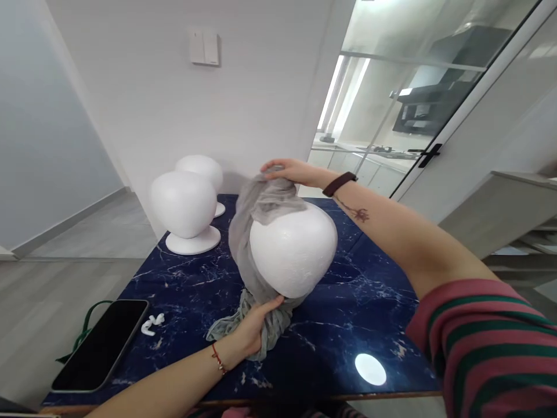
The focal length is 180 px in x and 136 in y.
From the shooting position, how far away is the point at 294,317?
1.252 ft

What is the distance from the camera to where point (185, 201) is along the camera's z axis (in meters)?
0.40

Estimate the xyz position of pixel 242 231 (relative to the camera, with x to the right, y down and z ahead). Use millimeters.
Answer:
(-79, 64, 385)

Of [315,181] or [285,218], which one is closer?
[285,218]

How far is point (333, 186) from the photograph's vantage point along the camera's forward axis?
1.023ft

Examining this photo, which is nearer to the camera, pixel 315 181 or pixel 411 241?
pixel 411 241

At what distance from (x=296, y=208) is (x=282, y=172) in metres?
0.11

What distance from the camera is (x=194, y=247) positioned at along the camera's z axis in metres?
0.50

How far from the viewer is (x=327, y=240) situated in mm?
291

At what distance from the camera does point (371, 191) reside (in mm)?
281

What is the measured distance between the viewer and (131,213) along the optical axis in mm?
1707

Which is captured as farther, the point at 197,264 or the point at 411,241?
the point at 197,264

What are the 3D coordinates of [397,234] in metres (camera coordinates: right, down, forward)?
(0.158, 0.046, 0.258)

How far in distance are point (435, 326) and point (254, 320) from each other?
248 mm

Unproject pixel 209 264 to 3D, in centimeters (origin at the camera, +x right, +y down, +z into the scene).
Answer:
(-18.9, 20.3, 47.5)

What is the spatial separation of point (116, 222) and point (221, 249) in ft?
5.92

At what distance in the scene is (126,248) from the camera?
4.405 feet

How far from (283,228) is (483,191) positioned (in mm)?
1290

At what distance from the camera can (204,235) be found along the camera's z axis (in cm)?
51.6

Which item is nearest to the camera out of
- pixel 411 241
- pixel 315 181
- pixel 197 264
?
pixel 411 241

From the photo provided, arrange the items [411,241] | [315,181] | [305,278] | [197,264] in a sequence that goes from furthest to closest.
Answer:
1. [197,264]
2. [315,181]
3. [305,278]
4. [411,241]

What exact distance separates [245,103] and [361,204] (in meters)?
0.94

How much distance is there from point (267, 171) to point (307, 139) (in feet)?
1.54
